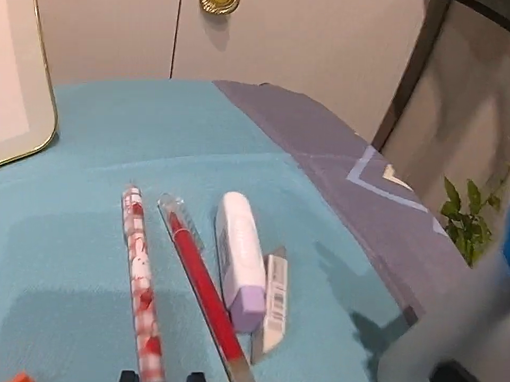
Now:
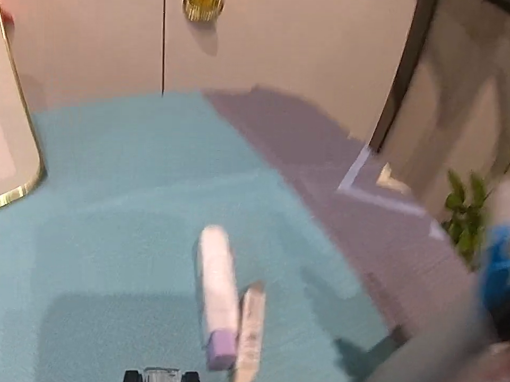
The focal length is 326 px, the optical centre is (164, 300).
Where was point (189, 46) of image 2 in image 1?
[200, 39]
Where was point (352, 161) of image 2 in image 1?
[359, 155]
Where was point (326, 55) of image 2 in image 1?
[332, 61]
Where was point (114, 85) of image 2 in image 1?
[123, 70]
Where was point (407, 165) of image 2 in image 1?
[405, 171]
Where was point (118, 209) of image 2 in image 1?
[133, 173]
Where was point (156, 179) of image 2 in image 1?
[171, 150]
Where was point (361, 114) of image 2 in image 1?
[361, 121]
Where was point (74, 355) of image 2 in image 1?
[84, 311]
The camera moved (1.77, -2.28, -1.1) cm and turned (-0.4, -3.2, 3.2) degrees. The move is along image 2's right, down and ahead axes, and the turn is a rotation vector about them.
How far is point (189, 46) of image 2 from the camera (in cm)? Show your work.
Same point in image 1: (200, 39)
Lens distortion: too large to triangulate
Depth: about 41.7 cm
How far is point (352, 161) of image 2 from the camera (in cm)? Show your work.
Same point in image 1: (359, 155)
Lens distortion: too large to triangulate
Depth: about 27.2 cm
